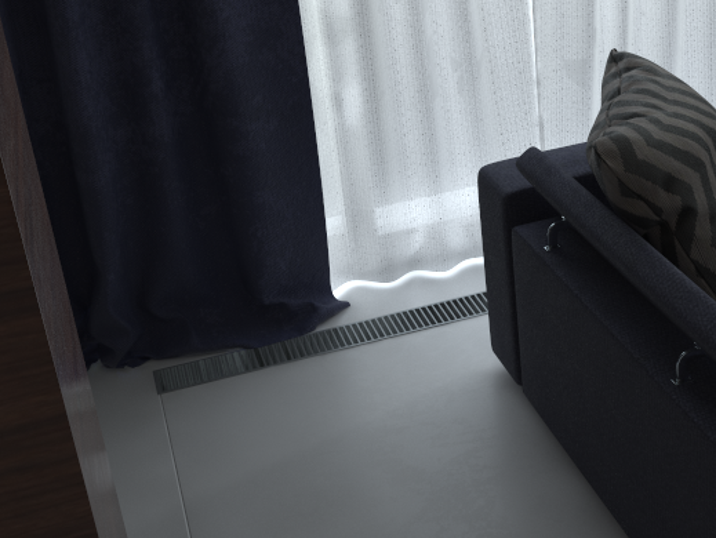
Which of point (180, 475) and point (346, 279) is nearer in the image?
point (180, 475)

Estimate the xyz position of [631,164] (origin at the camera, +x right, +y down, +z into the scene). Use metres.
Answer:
(0.46, -0.17, 2.00)

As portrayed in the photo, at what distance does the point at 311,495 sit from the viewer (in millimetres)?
2483

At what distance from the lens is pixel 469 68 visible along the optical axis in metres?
2.99

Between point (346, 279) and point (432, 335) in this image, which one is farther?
point (346, 279)

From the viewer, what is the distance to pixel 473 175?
315 cm

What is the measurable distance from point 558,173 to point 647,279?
421 millimetres

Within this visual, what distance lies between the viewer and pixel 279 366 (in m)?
2.94

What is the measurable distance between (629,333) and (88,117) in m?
1.33

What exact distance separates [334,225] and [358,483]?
2.81 ft

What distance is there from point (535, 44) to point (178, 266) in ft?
3.43

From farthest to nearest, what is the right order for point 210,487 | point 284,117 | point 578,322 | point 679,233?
point 284,117 → point 210,487 → point 578,322 → point 679,233

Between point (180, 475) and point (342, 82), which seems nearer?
point (180, 475)

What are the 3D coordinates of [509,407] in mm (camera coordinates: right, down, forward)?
(332, 302, 2662)

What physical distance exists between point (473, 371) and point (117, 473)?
808 mm

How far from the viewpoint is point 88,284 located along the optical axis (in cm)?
299

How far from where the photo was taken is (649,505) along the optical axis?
205cm

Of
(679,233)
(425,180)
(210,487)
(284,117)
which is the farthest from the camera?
(425,180)

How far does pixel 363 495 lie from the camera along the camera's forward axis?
96.8 inches

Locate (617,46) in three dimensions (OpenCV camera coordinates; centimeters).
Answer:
(67, -58, 310)

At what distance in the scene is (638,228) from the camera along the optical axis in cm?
208

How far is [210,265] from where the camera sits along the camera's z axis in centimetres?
306

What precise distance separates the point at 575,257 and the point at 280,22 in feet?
3.14
